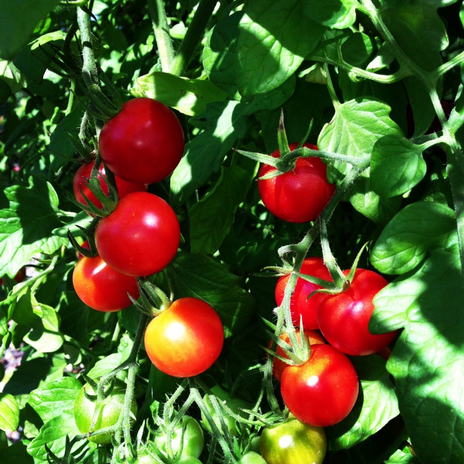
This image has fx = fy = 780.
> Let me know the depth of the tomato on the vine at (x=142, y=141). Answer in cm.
approx. 27.8 centimeters
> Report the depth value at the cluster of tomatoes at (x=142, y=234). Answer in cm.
approx. 26.7 centimeters
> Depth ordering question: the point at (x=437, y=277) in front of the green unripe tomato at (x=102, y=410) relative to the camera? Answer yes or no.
yes
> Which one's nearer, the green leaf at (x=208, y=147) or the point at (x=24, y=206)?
the green leaf at (x=208, y=147)
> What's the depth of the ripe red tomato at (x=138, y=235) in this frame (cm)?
approx. 26.6 centimeters
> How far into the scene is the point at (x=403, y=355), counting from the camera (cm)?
approx. 24.5 centimeters
